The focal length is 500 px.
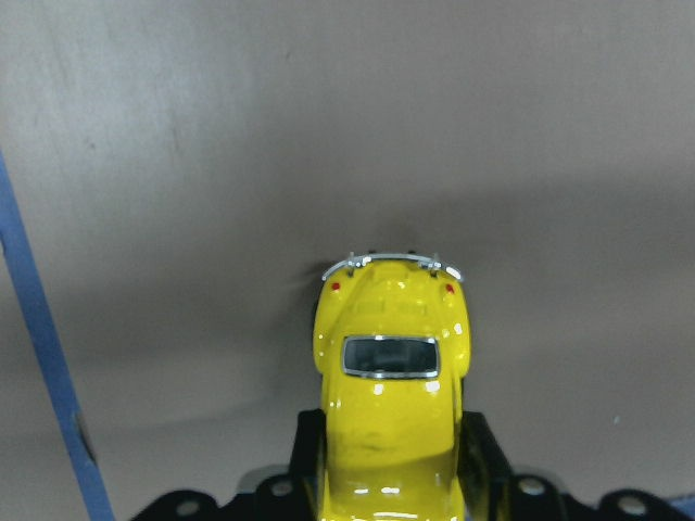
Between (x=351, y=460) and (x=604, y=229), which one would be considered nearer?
(x=351, y=460)

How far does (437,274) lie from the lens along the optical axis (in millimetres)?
149

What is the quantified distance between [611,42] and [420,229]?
0.078m

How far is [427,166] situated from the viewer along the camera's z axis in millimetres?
158

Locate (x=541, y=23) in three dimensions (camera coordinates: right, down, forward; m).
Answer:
(0.055, -0.069, 0.147)

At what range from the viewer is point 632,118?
152mm

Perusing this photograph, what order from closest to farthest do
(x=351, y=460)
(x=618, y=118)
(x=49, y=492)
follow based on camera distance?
(x=351, y=460) → (x=618, y=118) → (x=49, y=492)

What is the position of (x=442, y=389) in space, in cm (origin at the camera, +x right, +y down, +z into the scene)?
(2.4, 3.4, 13.1)

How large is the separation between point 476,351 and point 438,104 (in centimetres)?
8.3

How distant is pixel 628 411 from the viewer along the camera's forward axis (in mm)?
175

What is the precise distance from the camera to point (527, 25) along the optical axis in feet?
0.483

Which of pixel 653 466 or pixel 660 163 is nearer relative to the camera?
pixel 660 163

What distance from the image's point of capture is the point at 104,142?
162 mm

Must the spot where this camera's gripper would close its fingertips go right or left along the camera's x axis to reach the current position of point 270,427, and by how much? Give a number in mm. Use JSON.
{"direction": "left", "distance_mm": 42}

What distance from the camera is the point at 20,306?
0.178 metres

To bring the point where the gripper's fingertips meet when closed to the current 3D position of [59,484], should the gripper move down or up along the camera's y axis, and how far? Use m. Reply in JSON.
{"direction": "down", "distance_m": 0.029}

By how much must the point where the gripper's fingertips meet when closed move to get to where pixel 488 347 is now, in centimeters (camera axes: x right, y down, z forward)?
(3.5, -2.8, 1.1)

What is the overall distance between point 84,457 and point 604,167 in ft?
0.693

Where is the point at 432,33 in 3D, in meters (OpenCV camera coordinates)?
(0.024, -0.067, 0.149)

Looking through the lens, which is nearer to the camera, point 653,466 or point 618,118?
point 618,118

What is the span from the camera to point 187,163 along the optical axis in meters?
0.162

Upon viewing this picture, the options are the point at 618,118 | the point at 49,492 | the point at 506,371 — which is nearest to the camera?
the point at 618,118

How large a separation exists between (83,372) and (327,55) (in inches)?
5.53

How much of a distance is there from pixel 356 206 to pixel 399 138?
0.025 metres

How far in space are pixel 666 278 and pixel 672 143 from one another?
1.69 inches

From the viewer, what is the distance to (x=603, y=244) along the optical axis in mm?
161

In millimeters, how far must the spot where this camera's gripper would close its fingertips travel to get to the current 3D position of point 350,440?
36
